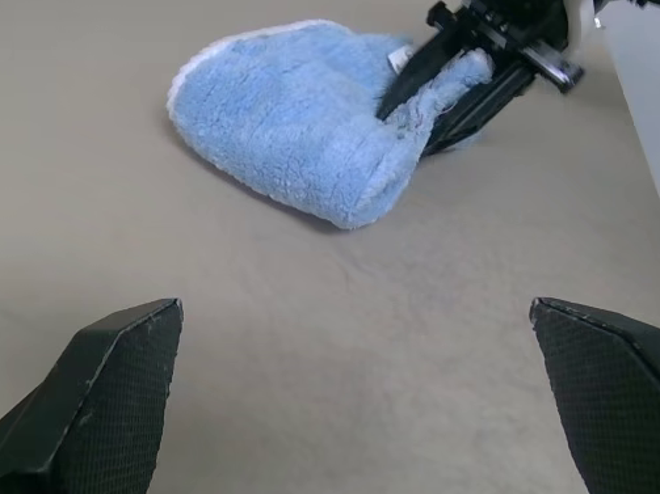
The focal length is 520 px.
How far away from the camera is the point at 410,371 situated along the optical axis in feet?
0.63

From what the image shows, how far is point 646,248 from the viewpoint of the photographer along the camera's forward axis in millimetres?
275

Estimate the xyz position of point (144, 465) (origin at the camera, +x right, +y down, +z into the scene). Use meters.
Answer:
(-0.029, 0.035, 0.079)

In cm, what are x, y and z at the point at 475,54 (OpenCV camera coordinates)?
(7.5, -9.9, 27.4)

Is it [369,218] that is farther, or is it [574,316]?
[369,218]

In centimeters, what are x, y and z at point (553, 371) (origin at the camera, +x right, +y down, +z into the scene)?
(4.2, 2.4, 9.7)

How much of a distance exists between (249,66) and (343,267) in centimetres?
10.8

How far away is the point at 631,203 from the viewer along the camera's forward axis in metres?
0.30

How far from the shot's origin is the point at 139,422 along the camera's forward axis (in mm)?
78

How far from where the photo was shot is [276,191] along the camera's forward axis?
23.5 cm

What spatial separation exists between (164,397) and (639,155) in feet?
1.16

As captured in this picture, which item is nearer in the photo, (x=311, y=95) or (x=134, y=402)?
(x=134, y=402)

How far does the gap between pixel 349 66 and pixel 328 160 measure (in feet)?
0.28

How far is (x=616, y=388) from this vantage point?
76mm

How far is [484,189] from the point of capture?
11.12 inches

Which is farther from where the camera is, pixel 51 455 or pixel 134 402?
pixel 134 402

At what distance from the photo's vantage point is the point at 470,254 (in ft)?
0.80

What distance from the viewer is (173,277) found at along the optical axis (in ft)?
0.66

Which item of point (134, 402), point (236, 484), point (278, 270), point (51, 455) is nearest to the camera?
point (51, 455)

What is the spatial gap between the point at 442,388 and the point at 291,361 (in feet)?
0.18

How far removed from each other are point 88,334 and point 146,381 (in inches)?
0.53

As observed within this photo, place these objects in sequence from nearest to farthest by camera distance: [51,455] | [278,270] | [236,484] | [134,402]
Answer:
[51,455] < [134,402] < [236,484] < [278,270]

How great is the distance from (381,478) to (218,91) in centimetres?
18.0
